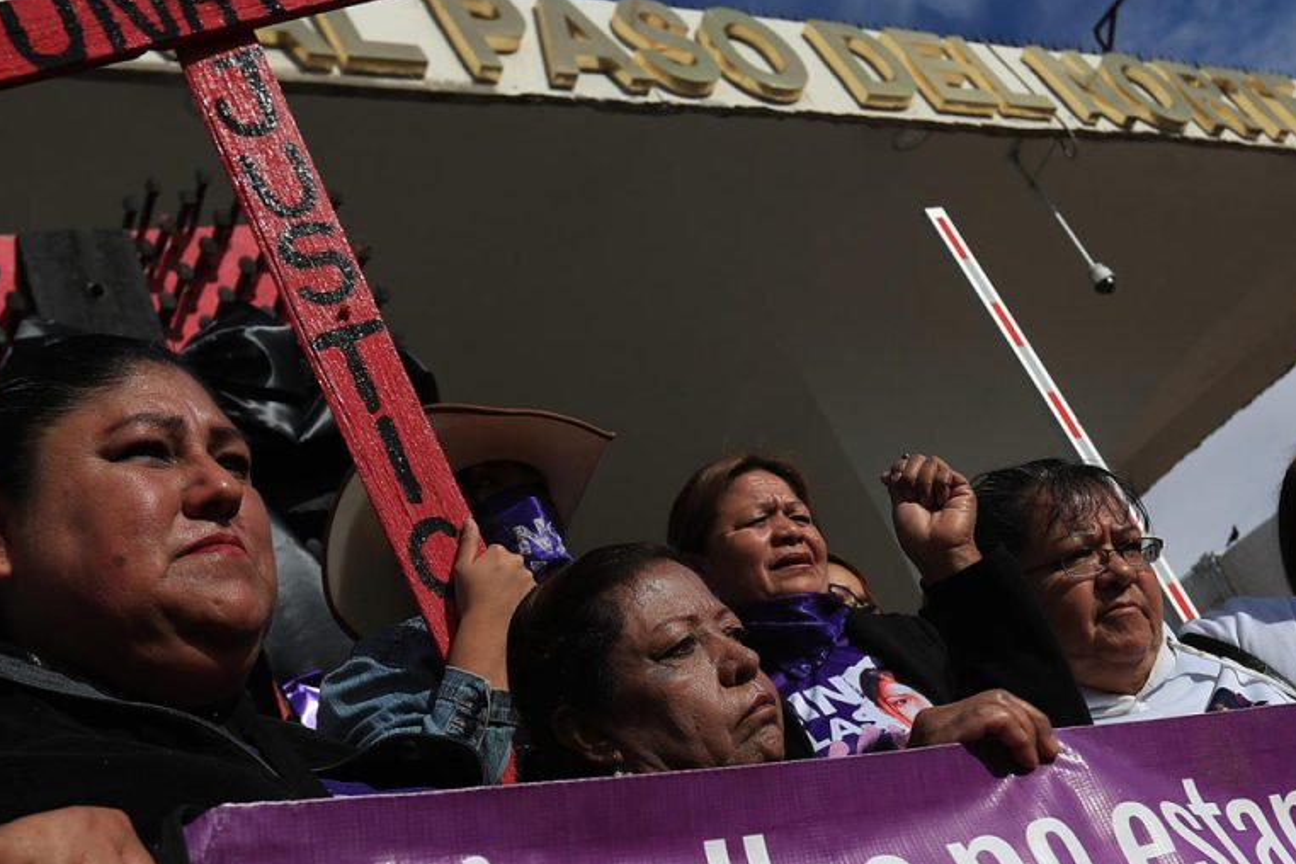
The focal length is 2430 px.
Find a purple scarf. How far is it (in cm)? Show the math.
Position in the image: (829, 674)
Edge pixels: (759, 604), (897, 747)
Size in the image = sqrt((897 - 759)^2 + (747 - 604)^2) = 199 px
Physical size ≈ 21.5 cm
Depth = focal length * physical size / size in the image = 2430 * 21.5 / 199 = 262.5 cm
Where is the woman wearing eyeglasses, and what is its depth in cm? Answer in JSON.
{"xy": [1278, 635], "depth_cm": 283.0}
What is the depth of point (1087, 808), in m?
1.944
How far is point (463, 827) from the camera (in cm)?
170.3
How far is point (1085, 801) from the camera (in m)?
1.949
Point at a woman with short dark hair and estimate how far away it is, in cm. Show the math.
Position in the image: (686, 679)
Edge pixels: (512, 648), (1051, 747)
Size in the image = sqrt((1051 - 512)^2 + (747 - 648)^2) = 548 px
Physical size ≈ 48.4 cm
Depth = focal length * physical size / size in the image = 2430 * 48.4 / 548 = 214.6 cm
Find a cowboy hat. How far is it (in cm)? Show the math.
Position in the image: (463, 448)
Edge pixels: (322, 587), (575, 419)
Size in the image = sqrt((575 - 322)^2 + (587 - 419)^2) = 304 px
Physical size ≈ 39.6 cm
Depth = focal length * physical size / size in the image = 2430 * 39.6 / 304 = 316.5 cm
